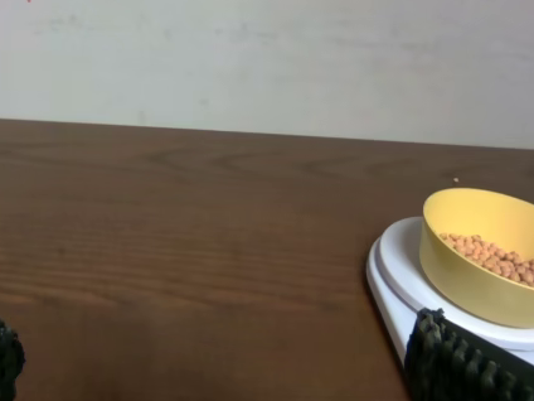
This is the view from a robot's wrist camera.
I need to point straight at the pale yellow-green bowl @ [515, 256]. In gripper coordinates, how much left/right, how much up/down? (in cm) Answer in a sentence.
Aligning the claw with the pale yellow-green bowl @ [515, 256] in the gripper's frame takes 24.1cm right and 11.4cm down.

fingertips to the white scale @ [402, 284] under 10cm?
Nope.

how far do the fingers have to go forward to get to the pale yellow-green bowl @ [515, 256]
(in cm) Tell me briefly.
20.2cm ahead.

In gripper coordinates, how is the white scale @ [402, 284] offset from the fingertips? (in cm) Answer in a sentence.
The TCP reaches the white scale @ [402, 284] after a tool-frame translation of 14.0cm right, 12.1cm down and 17.5cm forward.

